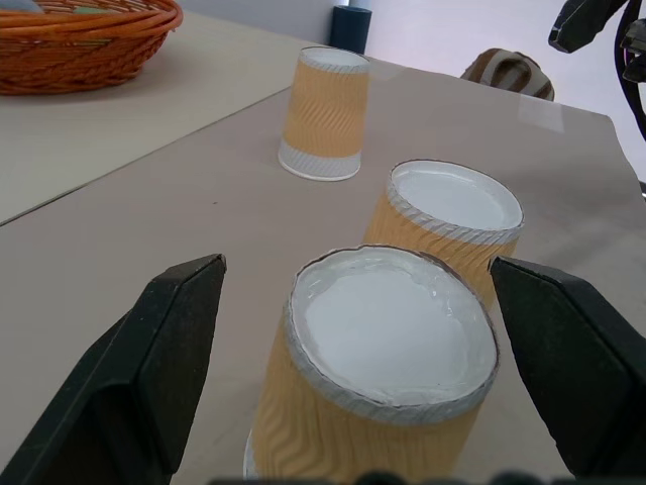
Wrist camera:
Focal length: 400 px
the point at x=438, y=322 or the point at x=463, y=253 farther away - The point at x=463, y=253.
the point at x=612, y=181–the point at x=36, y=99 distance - 54 cm.
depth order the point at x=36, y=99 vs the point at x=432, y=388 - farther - The point at x=36, y=99.
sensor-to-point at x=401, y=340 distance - 9 cm.
